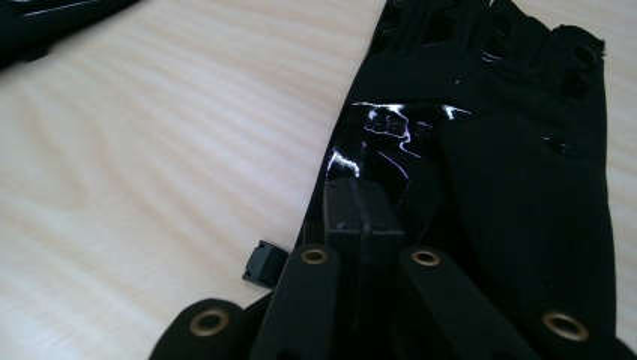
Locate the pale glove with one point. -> I can't answer that: there isn't a pale glove in the photo.
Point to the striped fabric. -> I don't see the striped fabric anywhere in the frame.
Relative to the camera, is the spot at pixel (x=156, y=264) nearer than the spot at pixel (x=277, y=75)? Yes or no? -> Yes.
